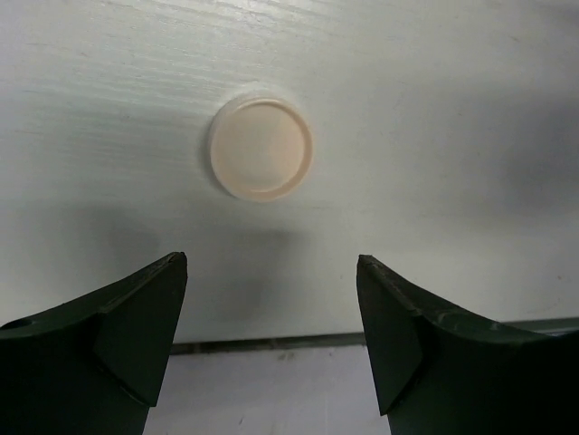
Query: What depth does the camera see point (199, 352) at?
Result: The image puts point (199, 352) at a depth of 22.0 cm.
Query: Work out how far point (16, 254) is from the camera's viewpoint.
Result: Point (16, 254) lies at roughly 16.8 cm from the camera.
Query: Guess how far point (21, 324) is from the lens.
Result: Seen from the camera, point (21, 324) lies at a depth of 7.4 cm.
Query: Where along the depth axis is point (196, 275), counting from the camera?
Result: The distance from the camera to point (196, 275) is 19.8 cm.
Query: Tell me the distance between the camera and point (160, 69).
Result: The distance from the camera to point (160, 69) is 15.1 cm.
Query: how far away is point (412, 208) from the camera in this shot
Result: Point (412, 208) appears at a camera distance of 21.7 cm.
